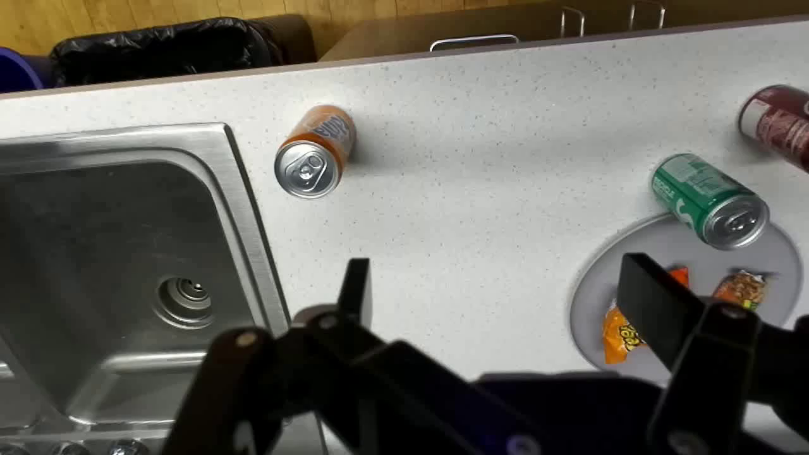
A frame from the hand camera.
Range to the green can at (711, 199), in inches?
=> 15.7 inches
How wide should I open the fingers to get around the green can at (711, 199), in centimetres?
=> 5.6 centimetres
